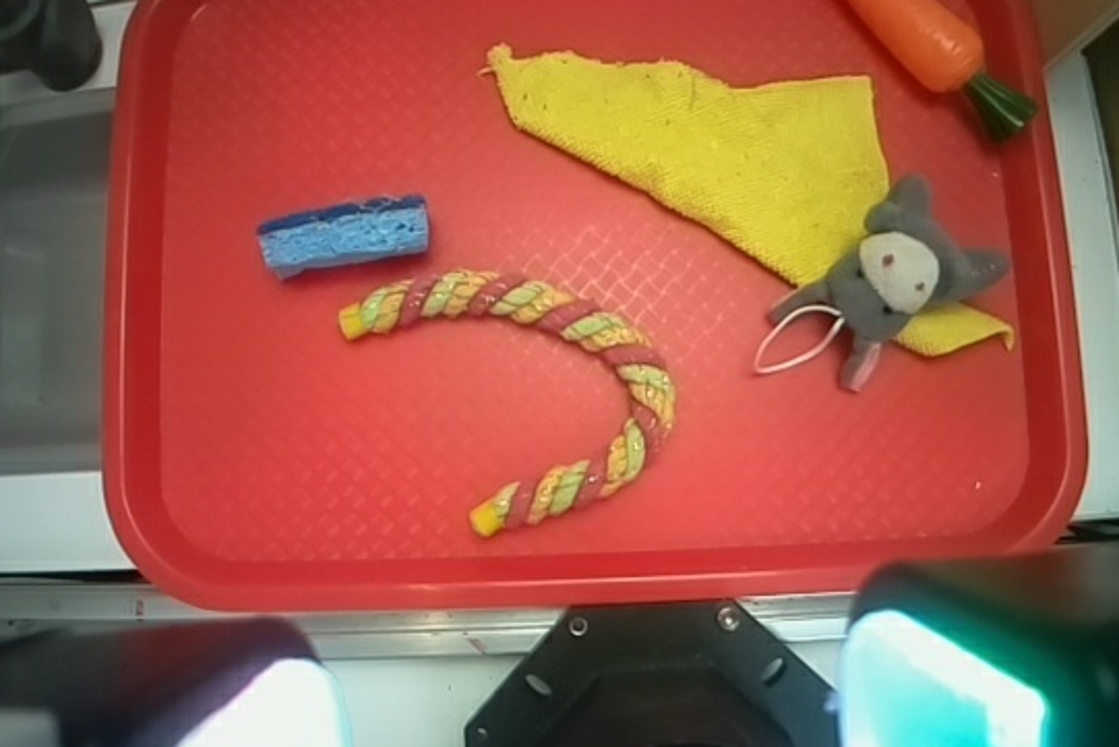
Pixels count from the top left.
**Tell me how far into the scene the yellow cloth sits, measured from the camera. Use inches. Number only.**
11.2

**need width of the blue sponge
Use inches. Number only.**
0.9

**What's the depth to the red tray (inches)? Number only.**
11.1

**camera to the gray animal distance pls
Use inches. Number only.**
9.8

**Longest visible extent of the blue sponge (inches)? Number only.**
2.6

